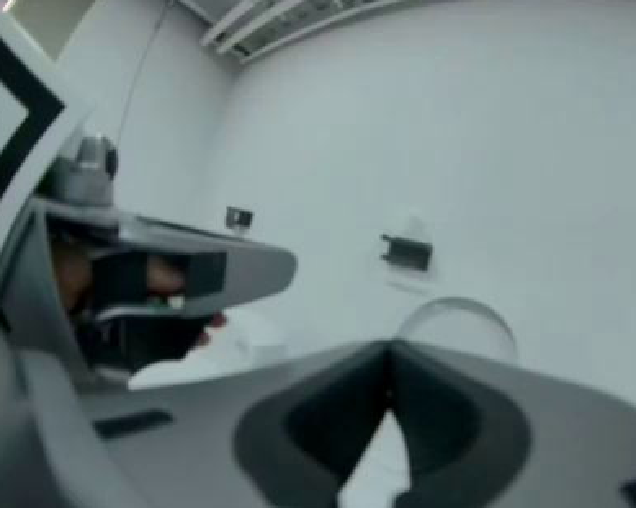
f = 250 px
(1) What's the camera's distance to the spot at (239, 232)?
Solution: Approximately 1635 mm
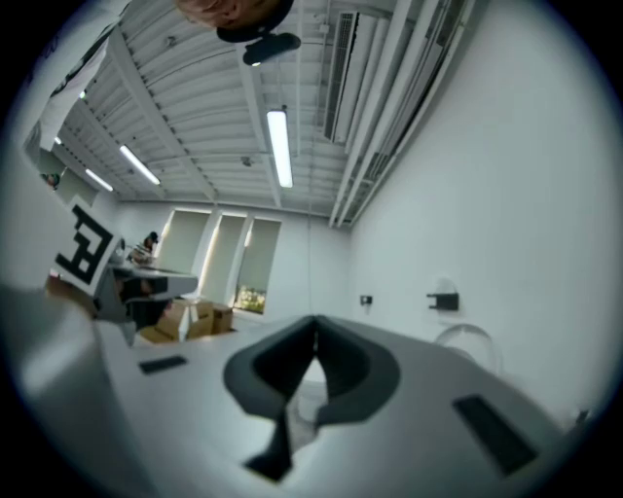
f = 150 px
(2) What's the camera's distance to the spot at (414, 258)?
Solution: Approximately 1022 mm
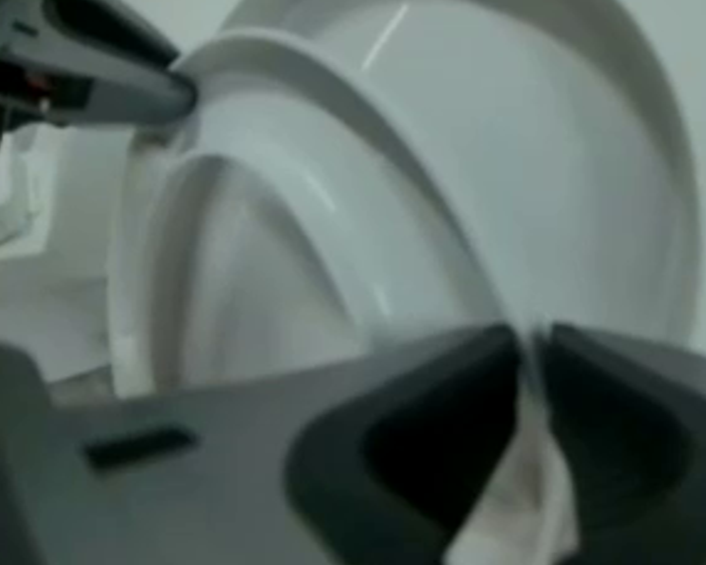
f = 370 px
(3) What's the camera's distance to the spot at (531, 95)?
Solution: Approximately 142 mm
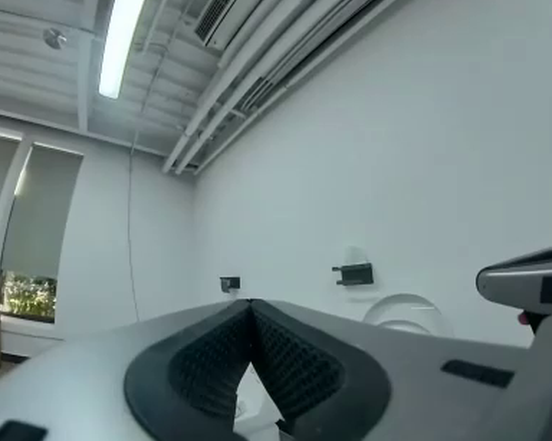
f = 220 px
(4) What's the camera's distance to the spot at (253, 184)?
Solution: Approximately 1849 mm
